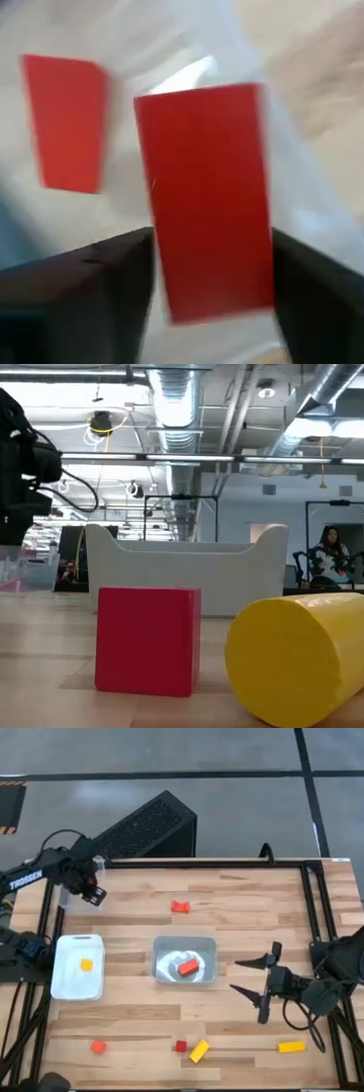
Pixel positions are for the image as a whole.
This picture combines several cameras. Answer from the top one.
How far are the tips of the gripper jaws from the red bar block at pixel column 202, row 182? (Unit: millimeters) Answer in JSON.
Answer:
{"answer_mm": 32}
